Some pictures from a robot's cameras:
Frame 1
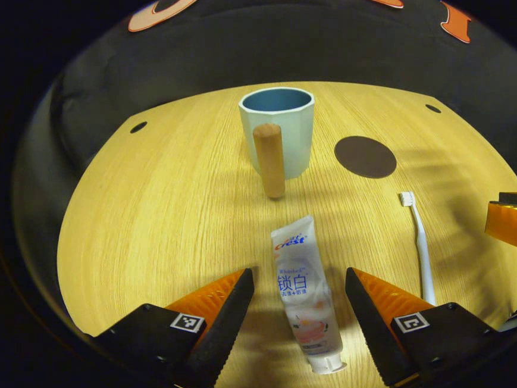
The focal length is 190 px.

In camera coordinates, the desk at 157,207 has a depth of 244 millimeters.
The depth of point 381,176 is 203 millimeters.
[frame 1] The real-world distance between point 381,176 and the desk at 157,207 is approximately 306 millimeters.
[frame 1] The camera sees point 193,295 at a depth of 102 millimeters.
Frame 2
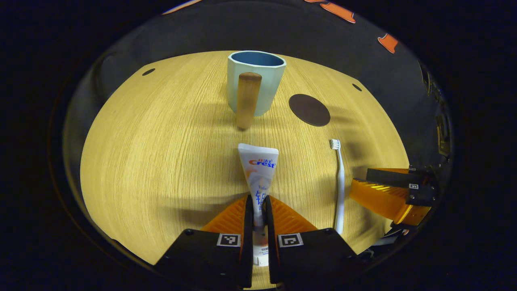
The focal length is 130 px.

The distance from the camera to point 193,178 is 164 millimeters.
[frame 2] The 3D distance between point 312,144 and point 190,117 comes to 233 millimeters.
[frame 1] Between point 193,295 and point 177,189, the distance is 187 millimeters.
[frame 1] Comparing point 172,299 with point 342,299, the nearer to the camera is point 342,299.
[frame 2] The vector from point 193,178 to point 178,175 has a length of 26 millimeters.
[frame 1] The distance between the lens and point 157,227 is 222 millimeters.
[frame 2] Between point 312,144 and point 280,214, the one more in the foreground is point 280,214.
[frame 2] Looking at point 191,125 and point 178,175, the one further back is point 191,125.
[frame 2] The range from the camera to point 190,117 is 215 millimeters.
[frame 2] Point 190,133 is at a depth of 198 millimeters.
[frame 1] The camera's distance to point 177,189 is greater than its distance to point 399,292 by 176 millimeters.
